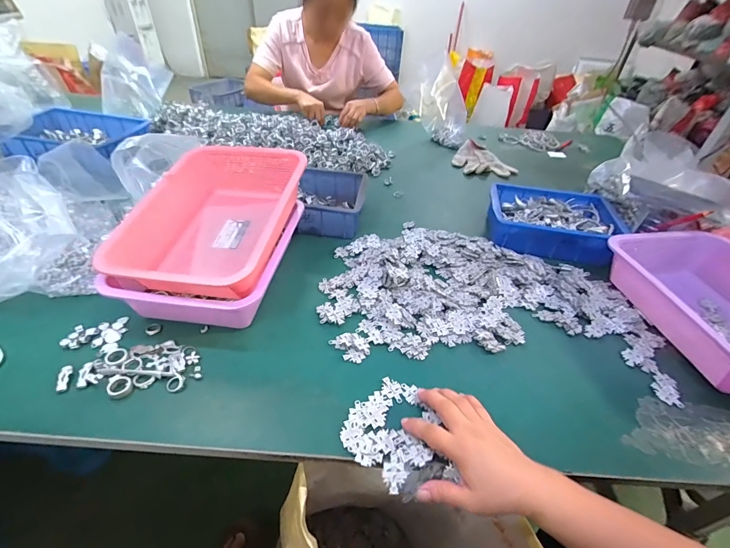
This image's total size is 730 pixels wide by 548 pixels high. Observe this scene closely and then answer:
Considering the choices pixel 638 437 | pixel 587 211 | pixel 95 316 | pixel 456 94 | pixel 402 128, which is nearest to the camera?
pixel 638 437

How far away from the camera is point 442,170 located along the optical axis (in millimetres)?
982

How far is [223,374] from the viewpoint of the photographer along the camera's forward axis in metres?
0.460

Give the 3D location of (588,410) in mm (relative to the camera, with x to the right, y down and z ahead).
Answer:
(290, 177, 454)

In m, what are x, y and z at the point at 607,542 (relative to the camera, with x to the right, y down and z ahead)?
(0.211, 0.233, 0.304)

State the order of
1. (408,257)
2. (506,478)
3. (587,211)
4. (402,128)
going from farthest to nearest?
(402,128) > (587,211) > (408,257) > (506,478)

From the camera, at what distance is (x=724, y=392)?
47.6 centimetres

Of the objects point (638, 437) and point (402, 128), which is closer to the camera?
point (638, 437)

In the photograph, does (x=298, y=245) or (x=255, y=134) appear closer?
(x=298, y=245)

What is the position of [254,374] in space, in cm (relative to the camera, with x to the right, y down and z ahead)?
(-14.8, 13.4, 46.8)

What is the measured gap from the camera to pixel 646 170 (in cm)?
76.9

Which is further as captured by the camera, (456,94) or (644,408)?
(456,94)

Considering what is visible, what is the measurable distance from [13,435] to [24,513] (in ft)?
2.522

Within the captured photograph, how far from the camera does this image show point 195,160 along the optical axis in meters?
0.610

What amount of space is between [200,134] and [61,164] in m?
0.392

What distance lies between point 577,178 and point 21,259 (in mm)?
1234

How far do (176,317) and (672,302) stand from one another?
720mm

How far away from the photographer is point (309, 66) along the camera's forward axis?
1.218 meters

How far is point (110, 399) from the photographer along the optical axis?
1.369 feet

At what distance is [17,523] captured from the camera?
2.736ft

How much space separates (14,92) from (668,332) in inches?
59.37

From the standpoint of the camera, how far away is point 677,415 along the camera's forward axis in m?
0.451

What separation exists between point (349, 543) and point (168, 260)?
2.331 ft
